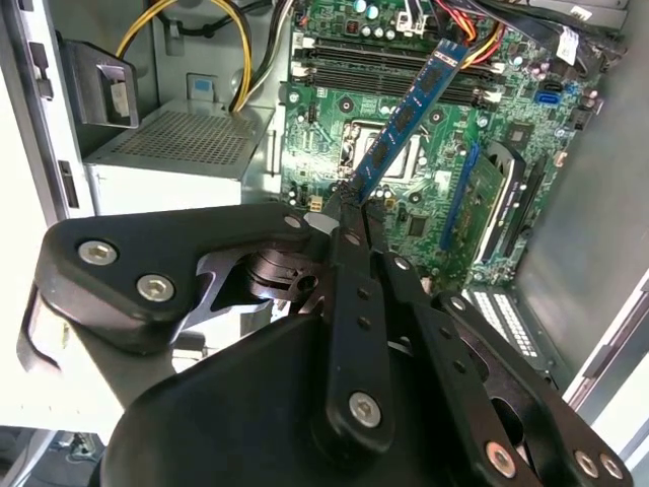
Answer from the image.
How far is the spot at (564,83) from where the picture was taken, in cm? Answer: approximately 30.7 centimeters
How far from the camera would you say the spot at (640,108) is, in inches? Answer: approximately 10.8 inches
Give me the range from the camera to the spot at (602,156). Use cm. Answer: approximately 30.3 centimeters
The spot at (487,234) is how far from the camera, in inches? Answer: approximately 12.1 inches
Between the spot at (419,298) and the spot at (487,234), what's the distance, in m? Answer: approximately 0.222 meters
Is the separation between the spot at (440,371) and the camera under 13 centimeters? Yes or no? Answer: yes
